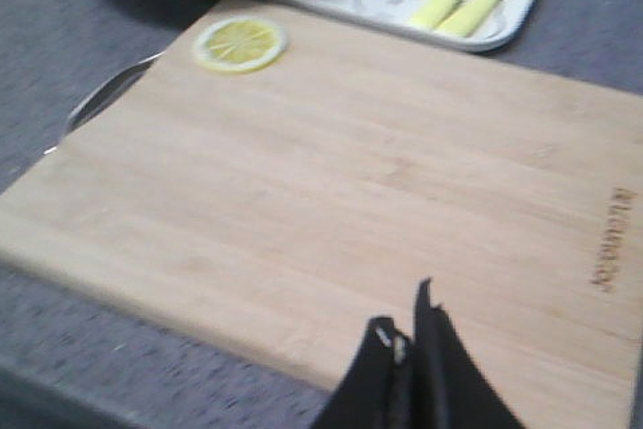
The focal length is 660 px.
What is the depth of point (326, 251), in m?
0.327
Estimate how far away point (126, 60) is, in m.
0.454
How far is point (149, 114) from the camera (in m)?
0.392
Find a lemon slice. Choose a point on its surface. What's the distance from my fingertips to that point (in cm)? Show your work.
Where the fingertips would meet: pixel (414, 365), depth ≈ 11.7 cm
Lemon slice: pixel (239, 44), depth ≈ 43.6 cm
Ahead = object depth − fingertip depth = 43.6 − 11.7 = 31.9 cm
Right of the fingertips ≈ -10.8 cm
Down from the fingertips ≈ -12.4 cm
Straight-line distance = √(ahead² + right² + down²) = √(31.9² + (-10.8)² + (-12.4)²) = 35.9 cm
